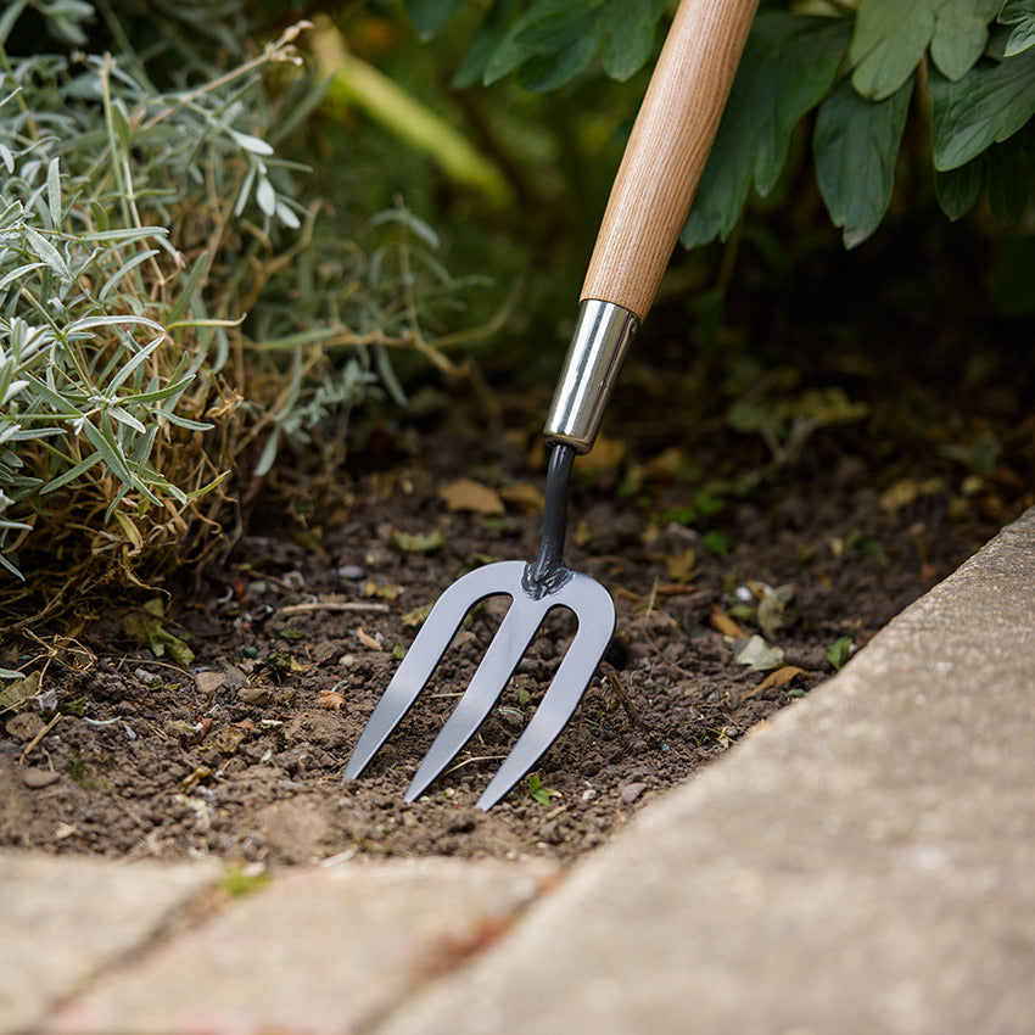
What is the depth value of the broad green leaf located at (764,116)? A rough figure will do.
Looks like 79 centimetres.

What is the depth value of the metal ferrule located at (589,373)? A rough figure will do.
Looks like 71 centimetres.

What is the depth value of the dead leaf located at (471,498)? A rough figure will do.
Looks like 89 centimetres.

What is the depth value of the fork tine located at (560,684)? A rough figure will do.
Looks like 67 centimetres.

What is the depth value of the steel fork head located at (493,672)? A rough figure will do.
Looks like 68 centimetres.

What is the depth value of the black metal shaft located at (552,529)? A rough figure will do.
Looks like 72 centimetres.

